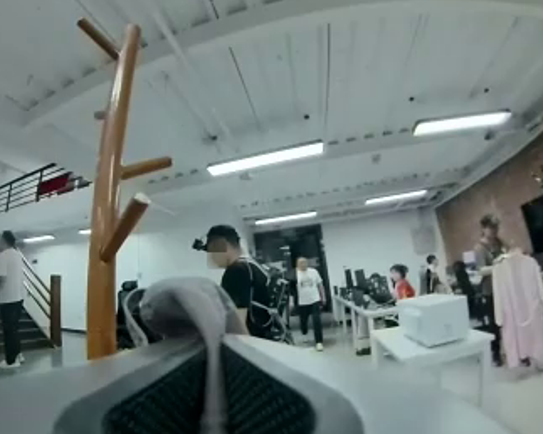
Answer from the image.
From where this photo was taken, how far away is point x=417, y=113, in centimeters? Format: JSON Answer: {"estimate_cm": 275}
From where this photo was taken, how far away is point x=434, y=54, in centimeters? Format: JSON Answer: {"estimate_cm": 187}
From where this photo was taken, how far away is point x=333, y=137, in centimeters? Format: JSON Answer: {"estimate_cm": 306}
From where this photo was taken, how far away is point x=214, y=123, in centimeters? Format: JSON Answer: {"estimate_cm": 241}
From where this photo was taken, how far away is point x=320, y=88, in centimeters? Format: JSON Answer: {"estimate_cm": 218}
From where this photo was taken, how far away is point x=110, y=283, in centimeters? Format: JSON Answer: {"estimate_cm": 23}
